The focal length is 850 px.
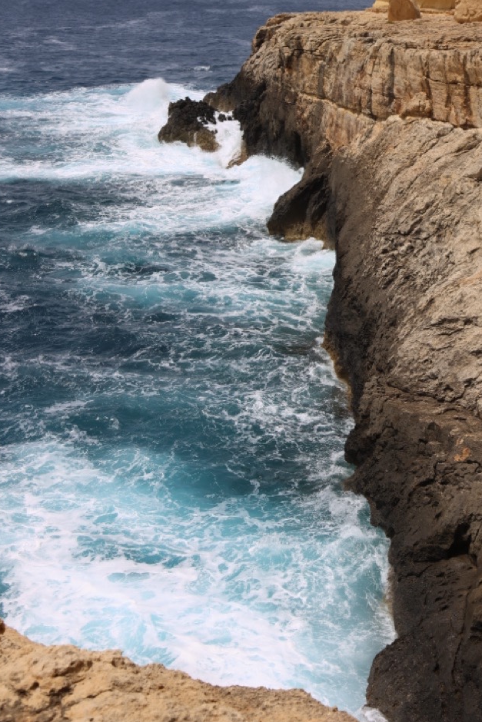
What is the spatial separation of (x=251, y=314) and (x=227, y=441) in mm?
7217

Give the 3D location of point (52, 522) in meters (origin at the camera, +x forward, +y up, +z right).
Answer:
(18.83, -3.56, -4.15)

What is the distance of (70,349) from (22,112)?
32.7 metres

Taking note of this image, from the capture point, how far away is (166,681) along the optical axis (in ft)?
26.5

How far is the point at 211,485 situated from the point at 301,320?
28.6 ft

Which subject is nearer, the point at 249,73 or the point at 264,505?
the point at 264,505

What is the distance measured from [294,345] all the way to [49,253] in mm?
12207

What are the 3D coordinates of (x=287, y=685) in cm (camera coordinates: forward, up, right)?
(1489, -563, 80)

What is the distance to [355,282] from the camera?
23.3 meters

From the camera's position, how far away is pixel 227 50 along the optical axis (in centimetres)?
7671

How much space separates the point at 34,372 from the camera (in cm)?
2492

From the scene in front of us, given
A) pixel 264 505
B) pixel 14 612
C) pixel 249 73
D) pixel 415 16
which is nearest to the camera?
pixel 14 612

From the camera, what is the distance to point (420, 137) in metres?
23.2

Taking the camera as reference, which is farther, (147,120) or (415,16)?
(147,120)

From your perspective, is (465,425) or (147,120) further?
(147,120)

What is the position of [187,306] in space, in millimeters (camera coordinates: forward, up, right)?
(28800, 1857, -1817)

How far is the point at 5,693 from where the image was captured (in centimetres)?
744

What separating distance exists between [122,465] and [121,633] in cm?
545

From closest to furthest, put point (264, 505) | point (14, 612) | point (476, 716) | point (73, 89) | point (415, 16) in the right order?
point (476, 716), point (14, 612), point (264, 505), point (415, 16), point (73, 89)

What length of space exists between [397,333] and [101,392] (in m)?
8.58

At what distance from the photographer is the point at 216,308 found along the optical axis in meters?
28.5

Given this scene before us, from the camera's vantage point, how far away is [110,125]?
166ft

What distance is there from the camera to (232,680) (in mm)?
15001
